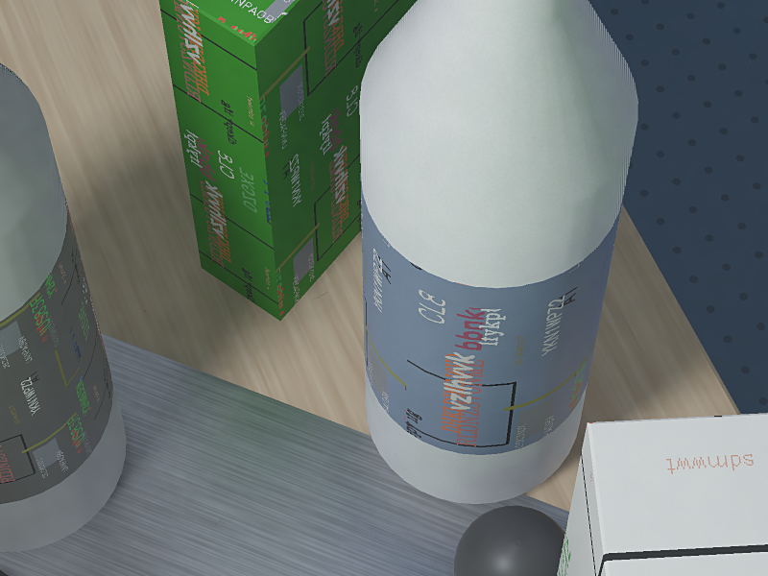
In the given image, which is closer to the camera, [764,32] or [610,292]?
[610,292]

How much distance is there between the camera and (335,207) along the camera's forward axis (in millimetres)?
712

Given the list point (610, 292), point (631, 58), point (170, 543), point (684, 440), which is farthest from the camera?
point (631, 58)

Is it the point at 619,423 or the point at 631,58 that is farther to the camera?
the point at 631,58

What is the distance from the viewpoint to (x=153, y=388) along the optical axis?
2.339 feet

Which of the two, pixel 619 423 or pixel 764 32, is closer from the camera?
pixel 619 423

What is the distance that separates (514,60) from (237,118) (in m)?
0.149

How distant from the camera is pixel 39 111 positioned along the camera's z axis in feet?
1.787

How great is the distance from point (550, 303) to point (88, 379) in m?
0.151

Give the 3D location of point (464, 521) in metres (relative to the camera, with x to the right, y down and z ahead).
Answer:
(0.027, 0.080, 0.688)

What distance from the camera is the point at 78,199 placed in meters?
0.756

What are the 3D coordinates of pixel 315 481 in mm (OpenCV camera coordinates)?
(-24, 67, 695)

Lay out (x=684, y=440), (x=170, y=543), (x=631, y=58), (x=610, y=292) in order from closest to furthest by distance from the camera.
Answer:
(x=684, y=440)
(x=170, y=543)
(x=610, y=292)
(x=631, y=58)

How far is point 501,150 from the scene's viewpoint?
0.516m

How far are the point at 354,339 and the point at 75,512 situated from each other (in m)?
0.120

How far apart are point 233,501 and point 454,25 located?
0.246 meters

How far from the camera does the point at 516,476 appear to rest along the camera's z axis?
26.64 inches

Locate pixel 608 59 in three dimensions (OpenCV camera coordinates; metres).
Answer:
(0.059, -0.060, 0.525)

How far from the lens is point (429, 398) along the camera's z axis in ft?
2.066

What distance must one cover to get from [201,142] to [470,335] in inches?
5.02

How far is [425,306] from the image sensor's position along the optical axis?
1.904ft

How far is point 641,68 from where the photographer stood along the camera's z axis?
1521 millimetres

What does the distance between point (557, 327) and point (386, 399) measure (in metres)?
0.085
